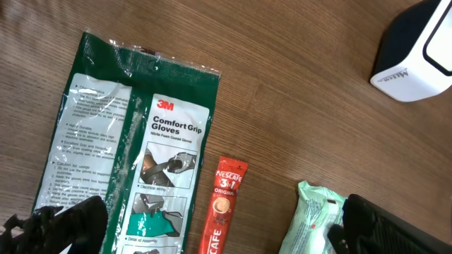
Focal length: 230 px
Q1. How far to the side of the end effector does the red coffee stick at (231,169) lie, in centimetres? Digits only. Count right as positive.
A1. +0.5

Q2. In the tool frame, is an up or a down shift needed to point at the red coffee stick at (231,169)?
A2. down

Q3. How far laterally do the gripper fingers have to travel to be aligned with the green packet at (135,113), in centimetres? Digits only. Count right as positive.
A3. -8.4

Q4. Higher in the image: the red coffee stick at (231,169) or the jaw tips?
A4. the red coffee stick at (231,169)

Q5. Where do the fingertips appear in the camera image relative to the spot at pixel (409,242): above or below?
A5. above

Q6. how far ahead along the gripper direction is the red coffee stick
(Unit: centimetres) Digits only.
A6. 13.1

